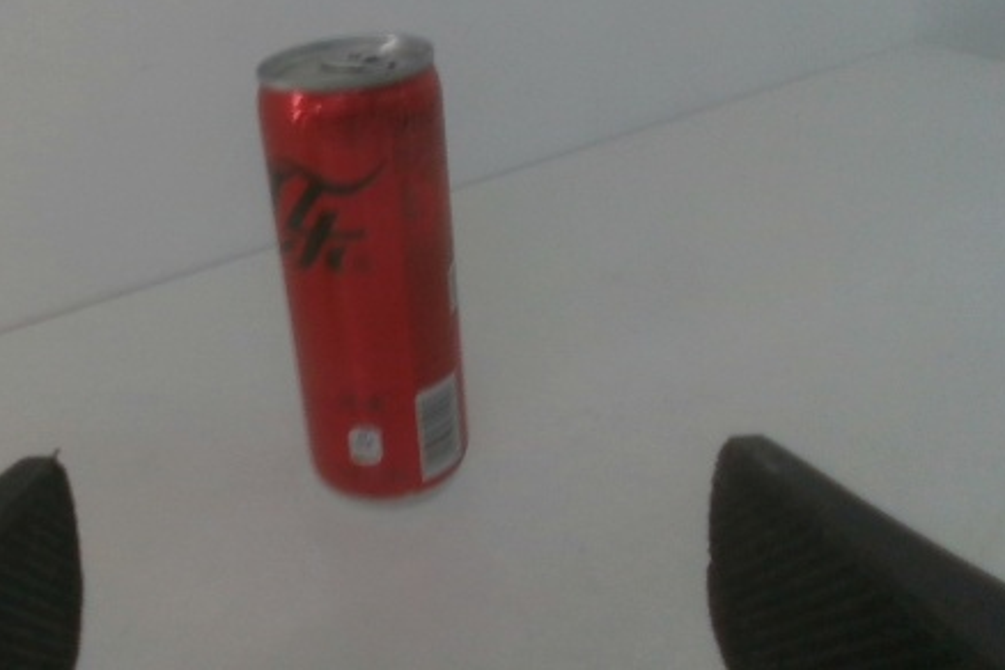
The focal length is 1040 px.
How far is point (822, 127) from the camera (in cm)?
63.0
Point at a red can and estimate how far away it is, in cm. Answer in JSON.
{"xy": [349, 88], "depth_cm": 26.7}
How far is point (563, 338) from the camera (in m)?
0.445
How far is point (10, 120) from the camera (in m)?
0.459
